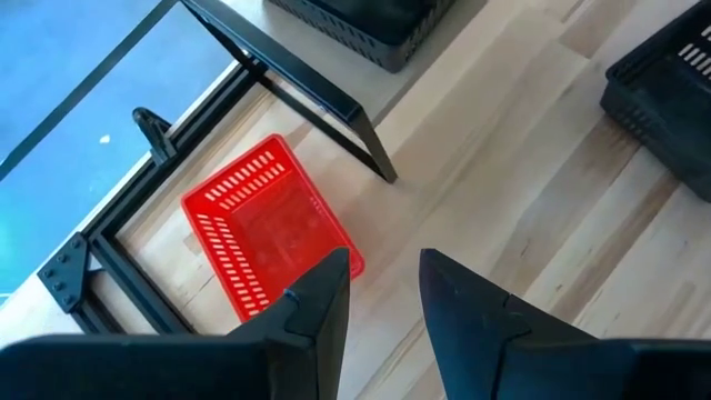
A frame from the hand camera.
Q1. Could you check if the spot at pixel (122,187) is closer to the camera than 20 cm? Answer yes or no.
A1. No

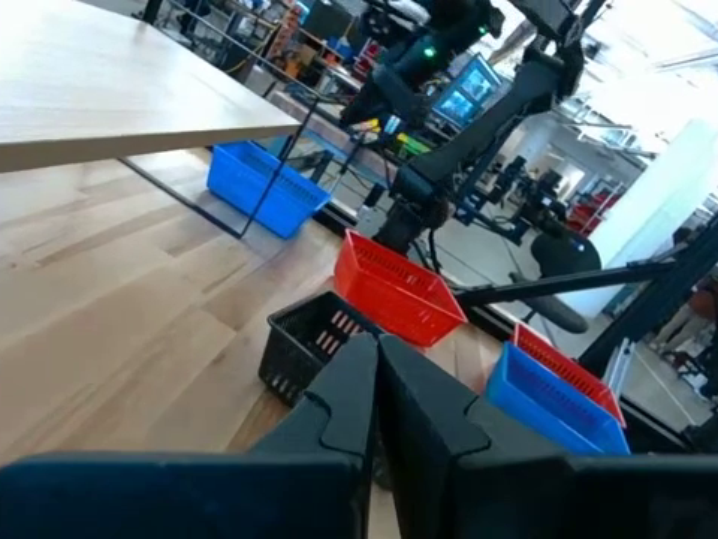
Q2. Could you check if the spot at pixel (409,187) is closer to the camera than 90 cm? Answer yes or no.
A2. Yes

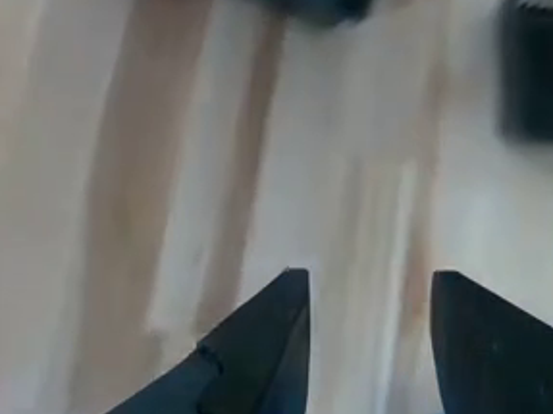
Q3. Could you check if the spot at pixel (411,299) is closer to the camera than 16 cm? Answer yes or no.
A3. No

